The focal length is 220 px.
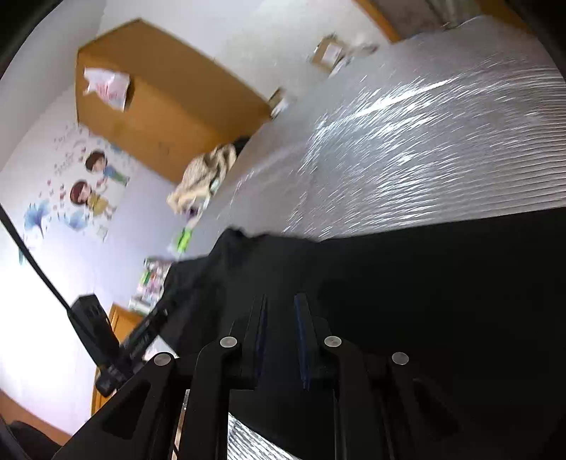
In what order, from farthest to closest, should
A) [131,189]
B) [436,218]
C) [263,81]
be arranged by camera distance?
[131,189], [263,81], [436,218]

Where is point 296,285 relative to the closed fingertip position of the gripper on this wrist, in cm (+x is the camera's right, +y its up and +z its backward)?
(1.0, 0.5, -3.3)

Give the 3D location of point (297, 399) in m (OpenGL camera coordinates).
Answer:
(0.009, -0.095, -0.107)

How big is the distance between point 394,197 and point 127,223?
1.786m

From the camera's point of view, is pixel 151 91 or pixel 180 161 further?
pixel 180 161

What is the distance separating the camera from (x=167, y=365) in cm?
6.1

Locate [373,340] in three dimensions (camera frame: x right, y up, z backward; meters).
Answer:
(0.047, -0.050, -0.097)

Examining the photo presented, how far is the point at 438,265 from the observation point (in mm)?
89

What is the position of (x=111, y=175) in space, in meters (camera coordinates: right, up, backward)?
(-1.368, 0.545, -1.299)

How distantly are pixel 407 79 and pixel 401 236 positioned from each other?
21.4 cm

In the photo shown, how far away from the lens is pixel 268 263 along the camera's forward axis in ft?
0.668

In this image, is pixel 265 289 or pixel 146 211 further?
pixel 146 211

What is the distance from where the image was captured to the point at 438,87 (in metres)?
0.129

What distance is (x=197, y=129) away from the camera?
1.030 meters

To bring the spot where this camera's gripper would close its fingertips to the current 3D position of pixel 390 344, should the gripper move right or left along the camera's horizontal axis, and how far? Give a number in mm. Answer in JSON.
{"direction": "right", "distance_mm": 52}

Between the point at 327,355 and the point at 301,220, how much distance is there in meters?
0.143

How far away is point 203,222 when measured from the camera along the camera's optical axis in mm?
520

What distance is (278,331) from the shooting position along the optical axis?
150mm

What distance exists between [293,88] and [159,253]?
1560 mm

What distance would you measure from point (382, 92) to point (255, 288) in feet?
0.880

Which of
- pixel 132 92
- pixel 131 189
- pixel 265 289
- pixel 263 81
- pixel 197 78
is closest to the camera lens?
pixel 265 289

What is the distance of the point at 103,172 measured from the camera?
1250mm

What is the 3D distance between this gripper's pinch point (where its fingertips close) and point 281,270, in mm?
56

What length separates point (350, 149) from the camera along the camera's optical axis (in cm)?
19.2

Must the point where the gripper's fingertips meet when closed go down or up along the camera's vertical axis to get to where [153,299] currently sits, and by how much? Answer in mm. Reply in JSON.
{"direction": "down", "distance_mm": 323}

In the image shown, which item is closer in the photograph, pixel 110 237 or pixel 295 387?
pixel 295 387

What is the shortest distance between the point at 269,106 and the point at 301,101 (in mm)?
1114
